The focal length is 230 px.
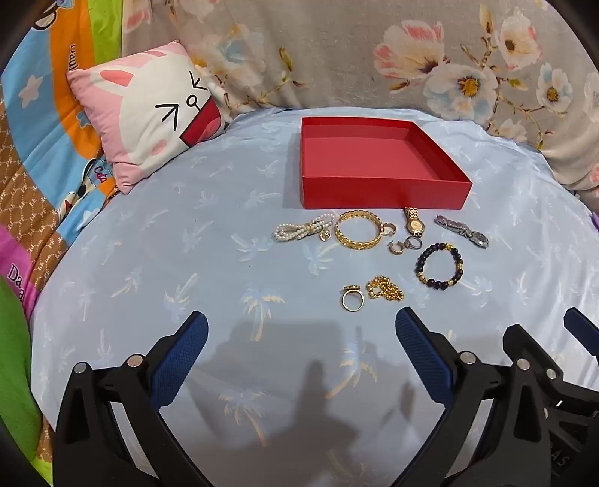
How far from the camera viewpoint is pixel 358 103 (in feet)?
1.724

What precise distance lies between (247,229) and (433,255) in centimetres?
22.4

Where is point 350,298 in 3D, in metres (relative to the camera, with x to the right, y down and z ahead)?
(0.047, 0.051, 0.206)

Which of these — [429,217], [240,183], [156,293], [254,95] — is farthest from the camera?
[254,95]

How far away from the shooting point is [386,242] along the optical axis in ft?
0.823

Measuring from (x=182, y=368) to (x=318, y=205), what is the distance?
247 millimetres

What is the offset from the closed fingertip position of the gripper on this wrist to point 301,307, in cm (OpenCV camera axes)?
(0.2, 2.3, 7.2)

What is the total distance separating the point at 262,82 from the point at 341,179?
46.0 centimetres

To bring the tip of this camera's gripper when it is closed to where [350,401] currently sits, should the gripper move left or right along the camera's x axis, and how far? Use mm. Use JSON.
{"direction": "right", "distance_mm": 39}

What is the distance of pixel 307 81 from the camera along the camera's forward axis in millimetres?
490

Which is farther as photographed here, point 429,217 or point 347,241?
point 429,217

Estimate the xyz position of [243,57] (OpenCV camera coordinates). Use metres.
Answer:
(-0.148, -0.483, 0.442)

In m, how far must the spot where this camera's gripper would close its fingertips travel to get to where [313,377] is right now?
0.077

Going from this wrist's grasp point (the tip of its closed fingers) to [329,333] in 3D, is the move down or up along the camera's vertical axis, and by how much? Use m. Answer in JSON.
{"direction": "down", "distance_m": 0.042}

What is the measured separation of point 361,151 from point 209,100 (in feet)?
1.401

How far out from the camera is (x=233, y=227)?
280mm

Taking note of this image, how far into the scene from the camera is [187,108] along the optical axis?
43.2 cm

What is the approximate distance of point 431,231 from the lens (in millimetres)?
259

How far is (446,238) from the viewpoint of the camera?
0.819ft

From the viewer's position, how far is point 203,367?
16.4 centimetres

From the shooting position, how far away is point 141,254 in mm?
256

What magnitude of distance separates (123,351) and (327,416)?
0.206m

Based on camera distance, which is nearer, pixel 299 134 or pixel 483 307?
pixel 483 307

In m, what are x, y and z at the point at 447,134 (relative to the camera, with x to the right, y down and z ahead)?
(0.350, -0.258, 0.419)

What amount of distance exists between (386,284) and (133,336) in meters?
0.267

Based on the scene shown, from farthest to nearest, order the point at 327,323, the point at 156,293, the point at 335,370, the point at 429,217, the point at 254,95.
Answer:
the point at 254,95, the point at 429,217, the point at 156,293, the point at 327,323, the point at 335,370

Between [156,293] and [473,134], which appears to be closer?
[156,293]
